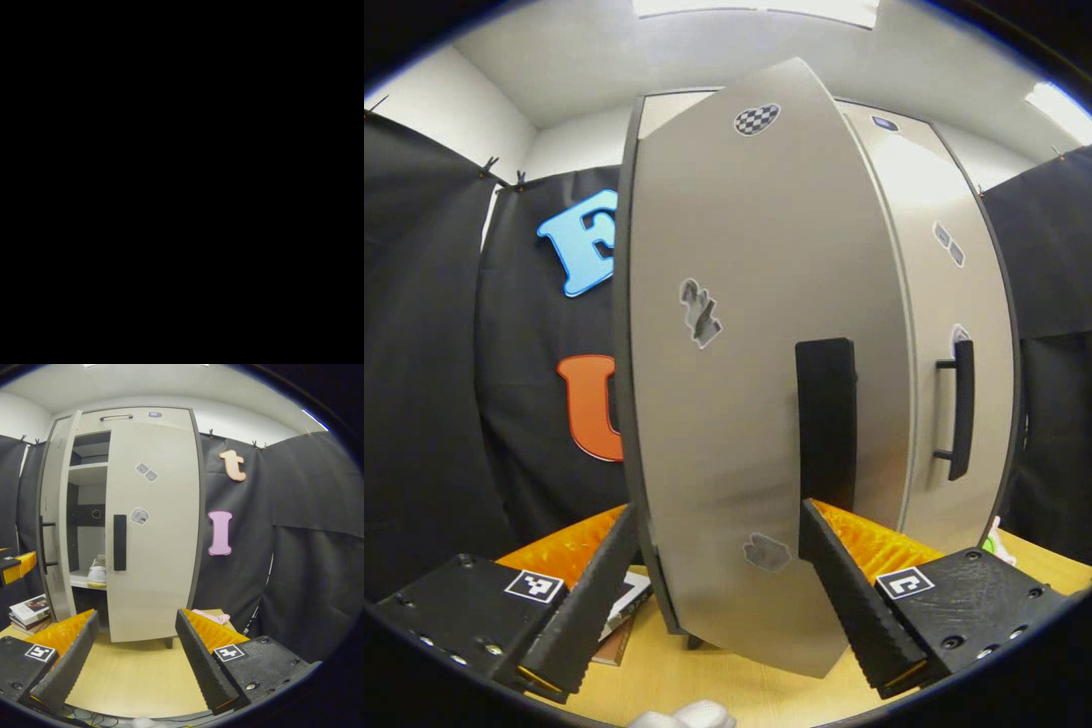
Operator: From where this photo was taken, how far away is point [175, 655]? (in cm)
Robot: about 51.8 centimeters
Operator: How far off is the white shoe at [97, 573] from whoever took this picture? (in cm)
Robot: about 45.2 centimeters
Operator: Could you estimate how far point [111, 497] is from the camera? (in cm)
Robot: about 37.6 centimeters
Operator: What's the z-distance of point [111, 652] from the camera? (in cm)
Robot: about 46.3 centimeters
